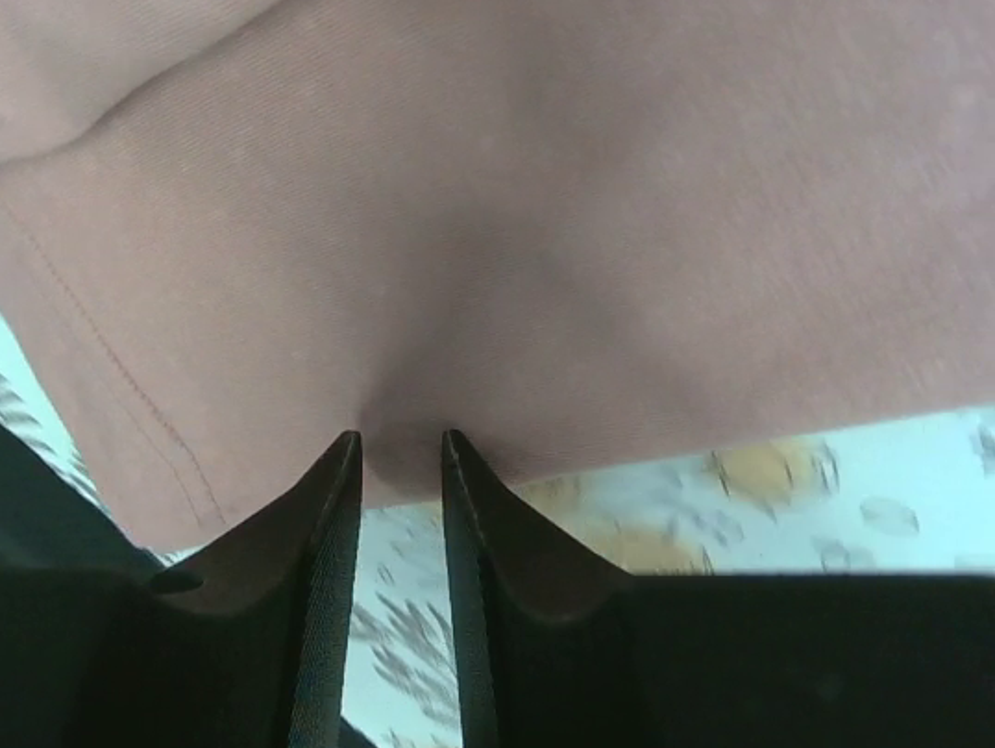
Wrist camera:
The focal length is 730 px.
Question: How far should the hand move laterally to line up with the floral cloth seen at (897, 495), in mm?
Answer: Right: 85 millimeters.

